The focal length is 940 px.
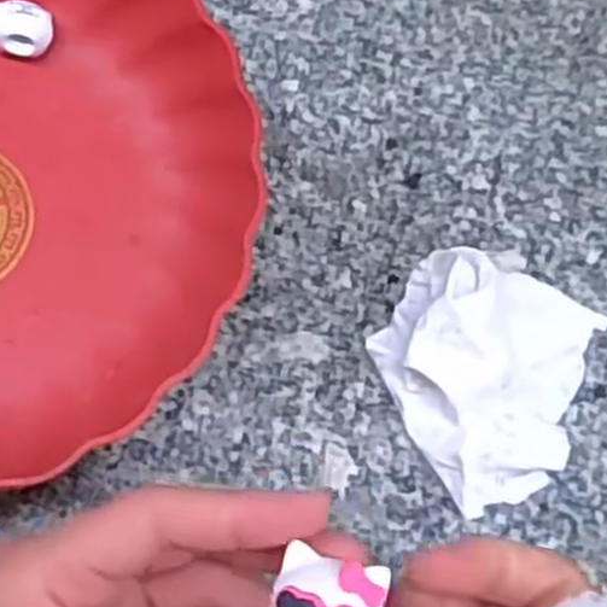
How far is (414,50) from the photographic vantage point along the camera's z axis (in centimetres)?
43.5

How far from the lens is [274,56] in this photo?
0.422 meters

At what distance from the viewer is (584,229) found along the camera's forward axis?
417mm

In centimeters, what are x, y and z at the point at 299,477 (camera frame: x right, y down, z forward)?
(-0.2, 6.6, 36.0)

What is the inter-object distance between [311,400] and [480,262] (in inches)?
3.30

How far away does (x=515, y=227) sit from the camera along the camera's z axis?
1.351ft

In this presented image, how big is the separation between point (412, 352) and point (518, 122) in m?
0.129

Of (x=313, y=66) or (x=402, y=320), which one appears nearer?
(x=402, y=320)

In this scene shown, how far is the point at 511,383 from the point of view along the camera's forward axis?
14.71 inches

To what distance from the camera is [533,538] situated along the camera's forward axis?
14.49 inches

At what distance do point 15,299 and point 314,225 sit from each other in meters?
0.127

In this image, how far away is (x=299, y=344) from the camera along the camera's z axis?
378 millimetres

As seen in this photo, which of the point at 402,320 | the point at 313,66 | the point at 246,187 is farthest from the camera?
the point at 313,66

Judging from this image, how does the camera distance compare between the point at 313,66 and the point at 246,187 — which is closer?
the point at 246,187

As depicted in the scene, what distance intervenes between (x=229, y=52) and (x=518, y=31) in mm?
152

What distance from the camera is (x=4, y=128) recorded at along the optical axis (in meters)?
0.387

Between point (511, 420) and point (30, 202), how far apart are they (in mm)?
208

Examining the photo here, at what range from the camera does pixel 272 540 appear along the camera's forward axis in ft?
0.741

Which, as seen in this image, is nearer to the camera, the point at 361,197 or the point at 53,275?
the point at 53,275

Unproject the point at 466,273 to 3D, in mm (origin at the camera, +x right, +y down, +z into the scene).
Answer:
(61, -11, 375)

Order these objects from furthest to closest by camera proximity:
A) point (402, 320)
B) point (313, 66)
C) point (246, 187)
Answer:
1. point (313, 66)
2. point (402, 320)
3. point (246, 187)

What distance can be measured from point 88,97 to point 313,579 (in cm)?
24.8

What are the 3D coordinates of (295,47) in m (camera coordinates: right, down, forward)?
(-0.005, -0.113, 0.425)
